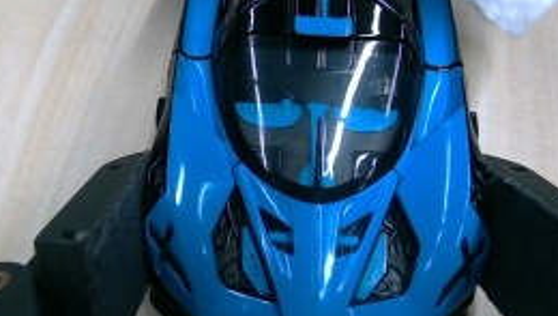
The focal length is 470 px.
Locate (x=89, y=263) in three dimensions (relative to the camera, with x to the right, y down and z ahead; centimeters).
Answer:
(-2.6, 1.4, 6.2)

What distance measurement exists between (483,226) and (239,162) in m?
0.044

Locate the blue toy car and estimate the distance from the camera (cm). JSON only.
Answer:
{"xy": [314, 162], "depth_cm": 7.7}

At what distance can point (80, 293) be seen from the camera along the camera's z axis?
6.3cm

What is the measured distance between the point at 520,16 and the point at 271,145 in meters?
0.062

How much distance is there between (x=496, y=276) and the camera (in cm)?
8.3

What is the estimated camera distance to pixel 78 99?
0.123 metres

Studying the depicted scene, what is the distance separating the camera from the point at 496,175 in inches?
3.27

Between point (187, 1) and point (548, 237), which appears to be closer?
point (548, 237)

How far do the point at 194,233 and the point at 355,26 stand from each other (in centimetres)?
4.5

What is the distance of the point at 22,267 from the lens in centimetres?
6.4

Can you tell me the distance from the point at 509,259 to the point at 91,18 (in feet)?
0.402

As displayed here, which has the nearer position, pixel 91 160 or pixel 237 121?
pixel 237 121

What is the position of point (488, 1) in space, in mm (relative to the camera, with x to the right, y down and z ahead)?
(41, -31, 93)

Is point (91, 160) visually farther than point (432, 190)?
Yes

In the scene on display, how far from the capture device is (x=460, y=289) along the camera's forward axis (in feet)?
0.258

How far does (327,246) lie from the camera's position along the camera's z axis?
7.4 cm

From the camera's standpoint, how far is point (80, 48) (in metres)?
0.129
